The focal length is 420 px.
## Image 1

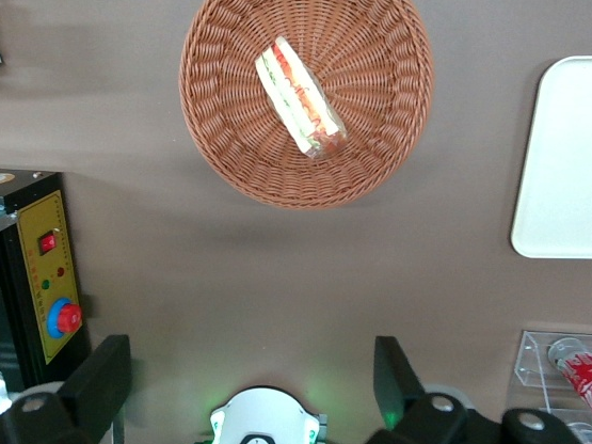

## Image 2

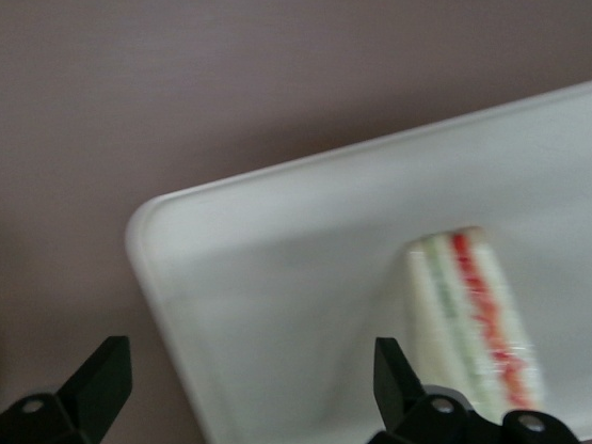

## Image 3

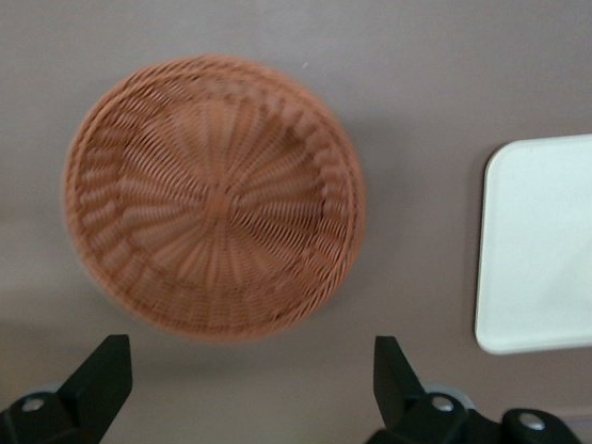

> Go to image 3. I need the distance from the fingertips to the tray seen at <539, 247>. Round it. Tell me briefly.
I estimate 44 cm.
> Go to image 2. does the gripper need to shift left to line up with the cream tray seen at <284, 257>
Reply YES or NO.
NO
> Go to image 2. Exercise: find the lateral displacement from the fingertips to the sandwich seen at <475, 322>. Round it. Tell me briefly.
That's 12 cm to the right.
